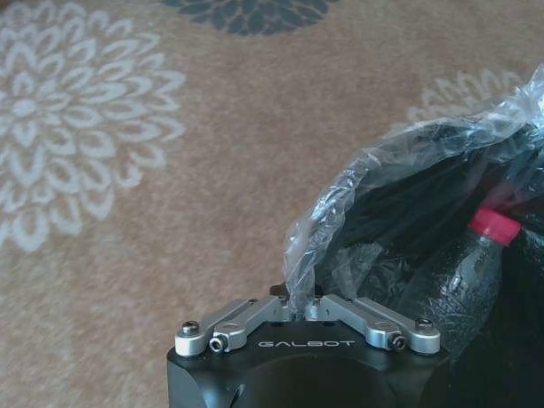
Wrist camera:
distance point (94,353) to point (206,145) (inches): 11.5
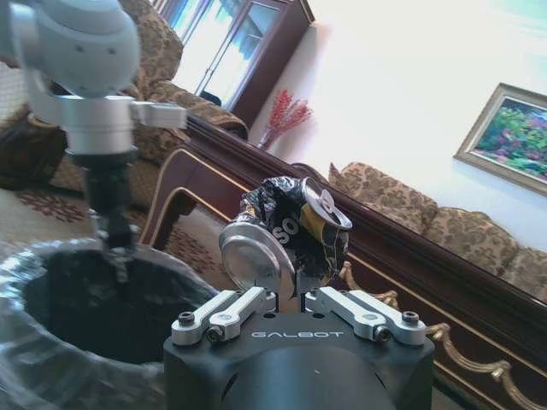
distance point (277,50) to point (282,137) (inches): 31.4
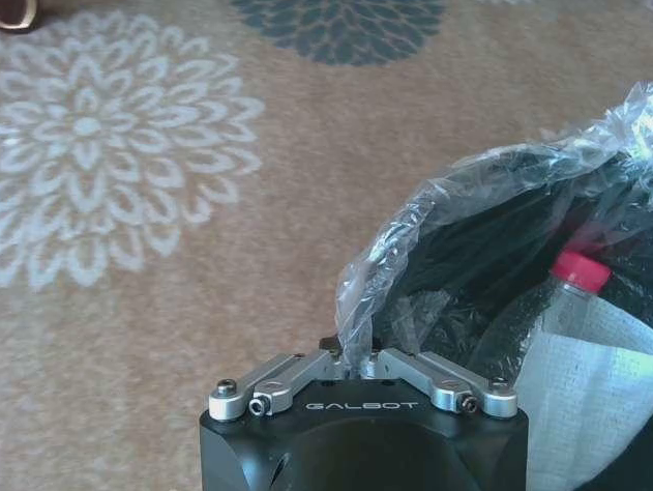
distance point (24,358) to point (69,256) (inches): 4.4
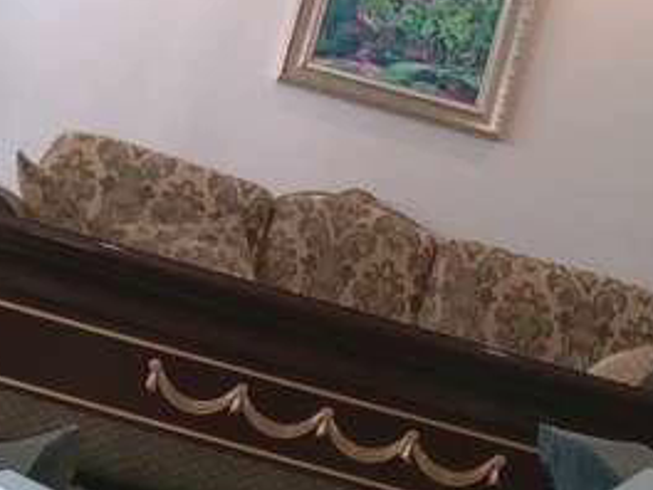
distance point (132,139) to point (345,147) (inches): 28.9
